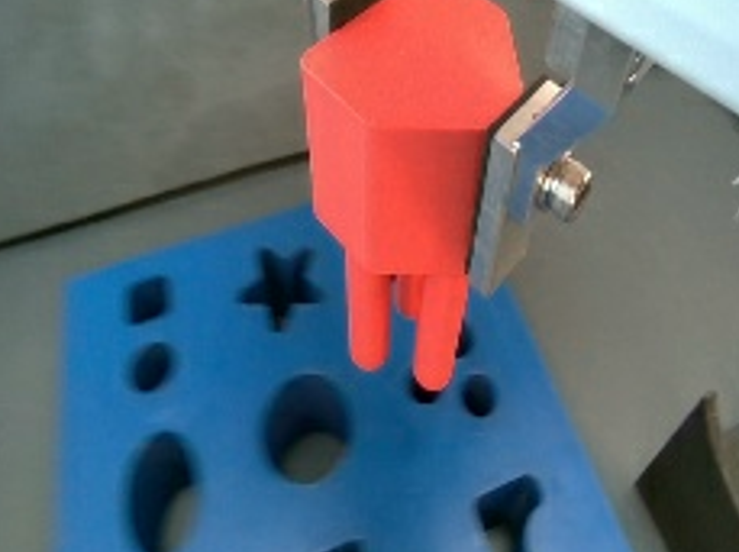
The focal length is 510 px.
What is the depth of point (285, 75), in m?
0.38
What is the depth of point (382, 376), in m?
0.25
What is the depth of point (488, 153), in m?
0.12
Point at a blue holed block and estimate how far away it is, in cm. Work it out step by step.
Pixel: (463, 540)
Endpoints: (62, 455), (585, 455)
Size in the image = 585 - 62 = 523 px
True size ≈ 23.6 cm
Distance = focal length * true size / size in the image = 510 * 23.6 / 523 = 23.0 cm
